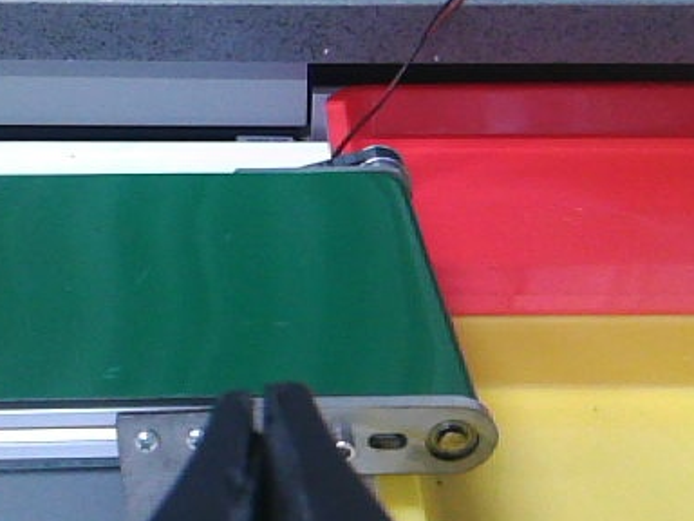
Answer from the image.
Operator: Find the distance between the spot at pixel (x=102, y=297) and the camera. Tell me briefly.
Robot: About 313 mm from the camera.
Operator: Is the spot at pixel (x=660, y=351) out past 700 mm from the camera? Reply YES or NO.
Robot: NO.
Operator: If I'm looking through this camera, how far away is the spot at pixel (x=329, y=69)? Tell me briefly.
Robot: 578 mm, roughly.
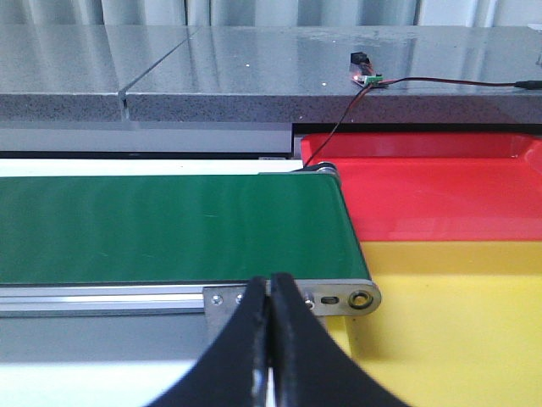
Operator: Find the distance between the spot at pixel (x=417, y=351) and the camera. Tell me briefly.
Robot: About 304 mm from the camera.
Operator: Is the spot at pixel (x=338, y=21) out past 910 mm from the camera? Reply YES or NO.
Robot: YES.
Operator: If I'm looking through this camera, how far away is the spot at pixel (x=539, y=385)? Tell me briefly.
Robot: 277 mm, roughly.
